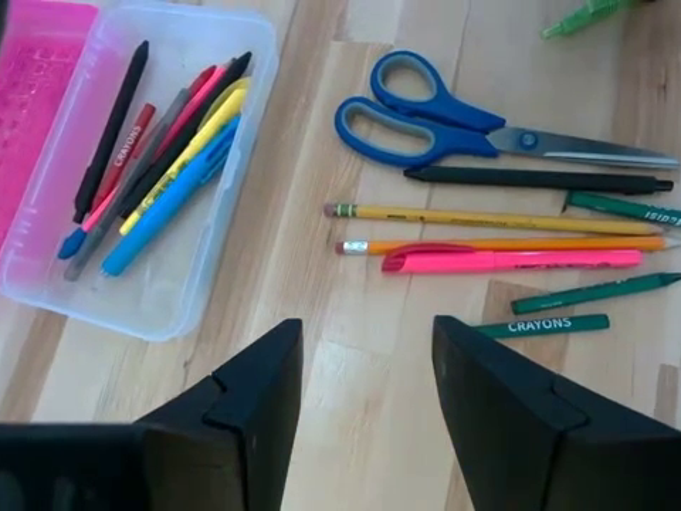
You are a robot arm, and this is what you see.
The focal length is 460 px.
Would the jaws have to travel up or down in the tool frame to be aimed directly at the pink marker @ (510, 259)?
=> Down.
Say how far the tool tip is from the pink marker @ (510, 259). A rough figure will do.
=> Approximately 17 cm.
